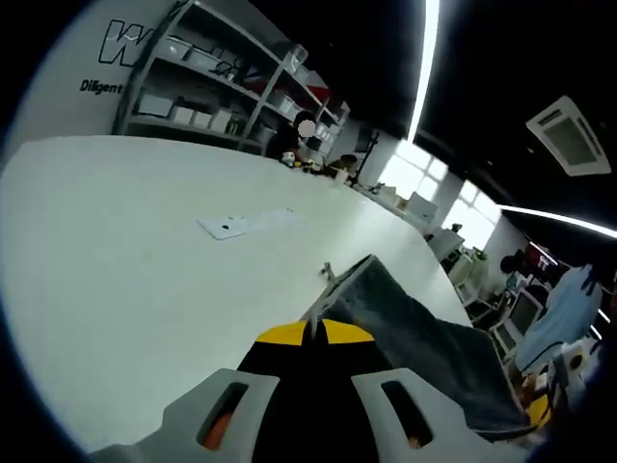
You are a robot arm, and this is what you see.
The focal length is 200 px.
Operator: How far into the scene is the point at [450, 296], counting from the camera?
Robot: about 51 centimeters
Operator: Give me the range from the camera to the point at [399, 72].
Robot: about 245 centimeters
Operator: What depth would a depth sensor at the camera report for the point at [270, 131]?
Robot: about 264 centimeters
